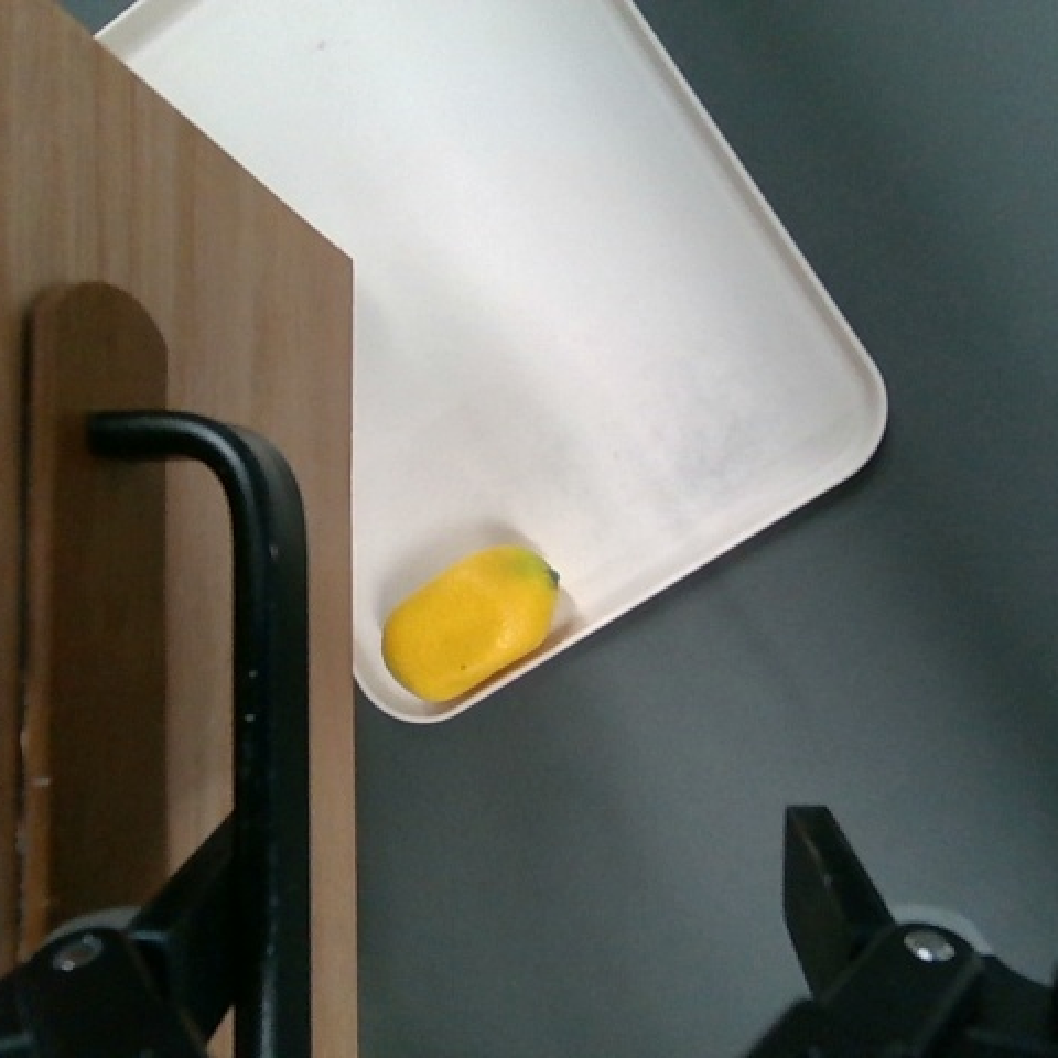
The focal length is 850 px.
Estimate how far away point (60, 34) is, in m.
0.138
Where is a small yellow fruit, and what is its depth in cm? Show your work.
Pixel: (470, 620)
Edge pixels: (393, 675), (551, 570)
Size in the image = √((551 − 393)² + (675 − 570)²) = 190 px
Physical size ≈ 8.1 cm
Distance from the camera = focal length × physical size ÷ size in the image = 850 × 8.1 ÷ 190 = 36.2 cm
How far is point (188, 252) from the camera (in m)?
0.167
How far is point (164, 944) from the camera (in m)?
0.105
